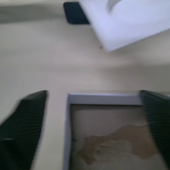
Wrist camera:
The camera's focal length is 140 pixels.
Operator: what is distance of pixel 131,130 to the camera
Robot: Around 142mm.
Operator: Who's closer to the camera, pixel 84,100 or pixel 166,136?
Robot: Pixel 166,136.
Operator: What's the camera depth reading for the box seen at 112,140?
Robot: Around 136mm.
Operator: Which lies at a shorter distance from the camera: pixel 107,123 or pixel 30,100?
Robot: Pixel 30,100.
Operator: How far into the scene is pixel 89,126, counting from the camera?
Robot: Around 143mm.
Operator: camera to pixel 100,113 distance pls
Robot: Around 153mm.
